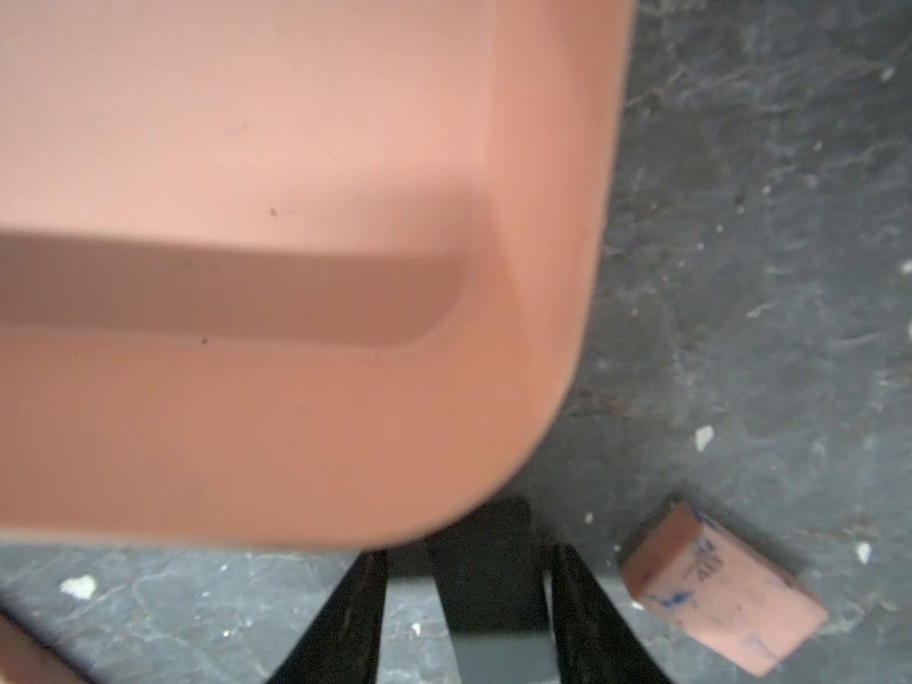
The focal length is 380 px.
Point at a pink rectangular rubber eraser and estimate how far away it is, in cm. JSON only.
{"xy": [697, 578], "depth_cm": 9.3}
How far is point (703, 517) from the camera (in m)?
0.09
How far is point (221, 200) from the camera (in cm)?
7.2
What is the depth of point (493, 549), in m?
0.09
